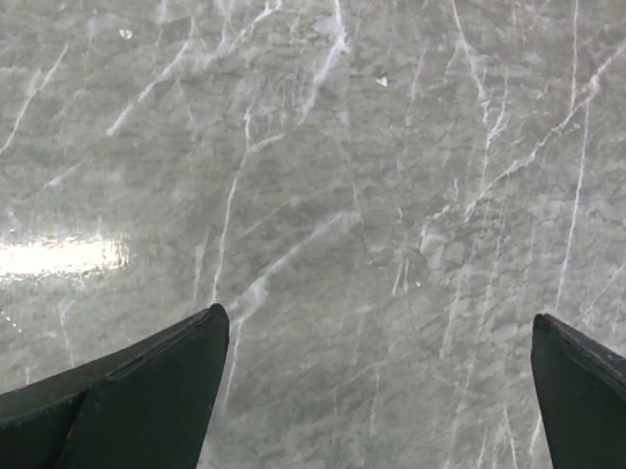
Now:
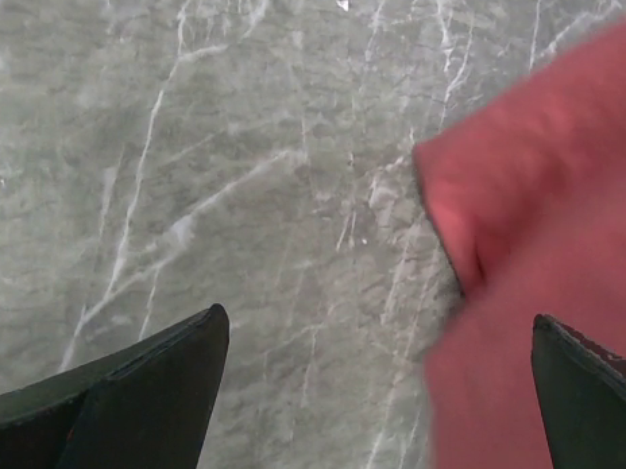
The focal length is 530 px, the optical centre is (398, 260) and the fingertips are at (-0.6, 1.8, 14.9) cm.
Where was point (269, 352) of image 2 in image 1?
[337, 388]
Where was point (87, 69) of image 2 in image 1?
[178, 171]
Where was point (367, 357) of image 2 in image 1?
[429, 389]
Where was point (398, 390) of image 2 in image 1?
[462, 418]
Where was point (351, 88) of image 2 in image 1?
[395, 151]
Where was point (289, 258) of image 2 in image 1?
[350, 304]
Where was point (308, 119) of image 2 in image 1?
[358, 184]
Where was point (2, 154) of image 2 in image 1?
[122, 244]
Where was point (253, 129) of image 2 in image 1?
[311, 199]
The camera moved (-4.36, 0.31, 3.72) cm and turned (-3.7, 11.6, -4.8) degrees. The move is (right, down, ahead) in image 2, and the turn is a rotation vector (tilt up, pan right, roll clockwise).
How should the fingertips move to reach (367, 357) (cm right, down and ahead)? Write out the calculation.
In image 1: (429, 389)
Lens distortion: small
Without the rotation = (429, 389) rotated by (3.7, -11.6, 4.8) degrees = (312, 352)
Parallax in x = 312 - 367 = -55 px
Pixels from centre = 312 - 398 = -86 px
Depth = (focal length * move right - pixels from centre * move ahead) / parallax = (530 * (-4.36) - (-86) * 3.72) / (-55) = (-2310.8 - (-319.92)) / (-55) = -1990.88 / (-55) = 36.2 cm
Right of the camera = (x - centre x) * depth / focal length = (367 - 398) * 36.2 / 530 = -2.1 cm
Down from the camera = (y - centre y) * depth / focal length = (357 - 260) * 36.2 / 530 = 6.6 cm
From the fingertips = (right, down, depth) - fingertips = (-2.1, 6.6, 36.2) - (-0.6, 1.8, 14.9) = (-1.5, 4.8, 21.3) cm
Between the fingers? no
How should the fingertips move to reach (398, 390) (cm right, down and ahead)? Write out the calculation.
In image 1: (462, 418)
Lens distortion: small
Without the rotation = (462, 418) rotated by (3.7, -11.6, 4.8) degrees = (342, 381)
Parallax in x = 342 - 398 = -56 px
Pixels from centre = 342 - 398 = -56 px
Depth = (focal length * move right - pixels from centre * move ahead) / parallax = (530 * (-4.36) - (-56) * 3.72) / (-56) = (-2310.8 - (-208.32)) / (-56) = -2102.48 / (-56) = 37.5 cm
Right of the camera = (x - centre x) * depth / focal length = (398 - 398) * 37.5 / 530 = 0.0 cm
Down from the camera = (y - centre y) * depth / focal length = (390 - 260) * 37.5 / 530 = 9.2 cm
From the fingertips = (right, down, depth) - fingertips = (0.0, 9.2, 37.5) - (-0.6, 1.8, 14.9) = (0.6, 7.4, 22.6) cm
Between the fingers? no
